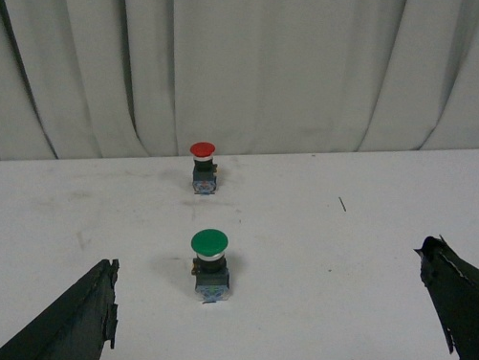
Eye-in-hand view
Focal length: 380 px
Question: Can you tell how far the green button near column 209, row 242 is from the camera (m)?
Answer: 0.383 m

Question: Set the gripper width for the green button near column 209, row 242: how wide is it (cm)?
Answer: 3.7 cm

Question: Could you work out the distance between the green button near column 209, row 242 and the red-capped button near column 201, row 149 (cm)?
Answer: 21.3 cm

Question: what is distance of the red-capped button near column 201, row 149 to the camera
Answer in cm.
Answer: 56.7 cm

